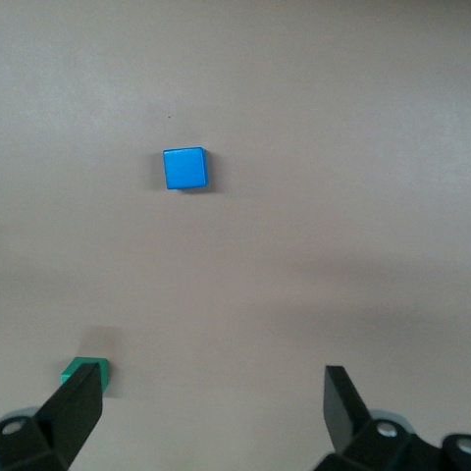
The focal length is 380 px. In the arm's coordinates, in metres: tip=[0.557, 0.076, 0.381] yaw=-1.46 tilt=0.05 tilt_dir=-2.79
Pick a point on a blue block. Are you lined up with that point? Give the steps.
Blue block: at (185, 164)
Spot straight below the gripper: (228, 235)
Gap right in the image ≈ -0.051 m
Gap up in the image ≈ 0.100 m
Image right, in the arm's axes = (cos(yaw), sin(yaw)) = (cos(-1.46), sin(-1.46)) = (0.111, -0.994)
Image up, in the arm's axes = (-sin(yaw), cos(yaw)) = (0.994, 0.111)
Move = gap right × image right + gap up × image up = -0.051 × (0.111, -0.994) + 0.100 × (0.994, 0.111) = (0.094, 0.062) m
Goal = tip + move = (0.557, 0.076) + (0.094, 0.062) = (0.651, 0.138) m
Distance to move = √(0.094² + 0.062²) = 0.113 m
Lined up (within 0.02 m)? 0.113 ≥ 0.02, so no
